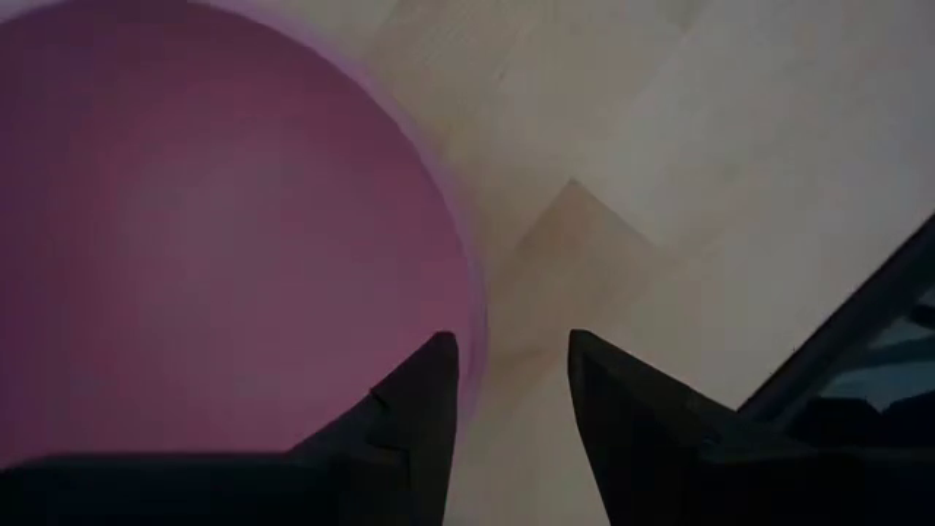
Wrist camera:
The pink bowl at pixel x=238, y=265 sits 12.5 cm from the gripper's fingertips.
